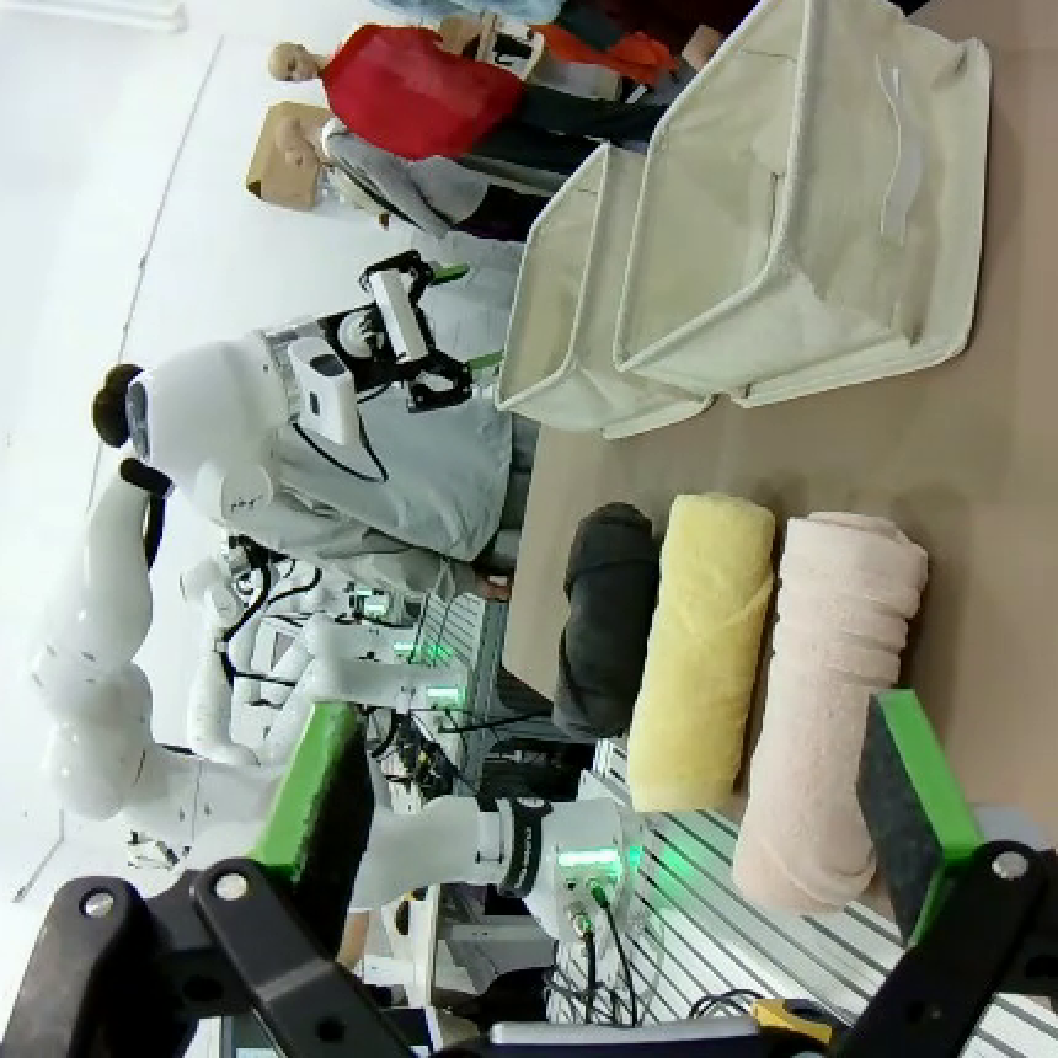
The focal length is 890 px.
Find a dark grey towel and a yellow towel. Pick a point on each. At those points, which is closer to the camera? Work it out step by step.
Dark grey towel: at (611, 576), depth ~ 78.1 cm
Yellow towel: at (704, 653), depth ~ 58.8 cm
Depths: 58.8 < 78.1
Closer: yellow towel
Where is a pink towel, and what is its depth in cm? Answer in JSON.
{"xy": [852, 576], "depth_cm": 44.8}
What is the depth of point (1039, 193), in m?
0.439
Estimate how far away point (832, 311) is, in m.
0.461
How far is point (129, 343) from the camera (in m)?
4.352
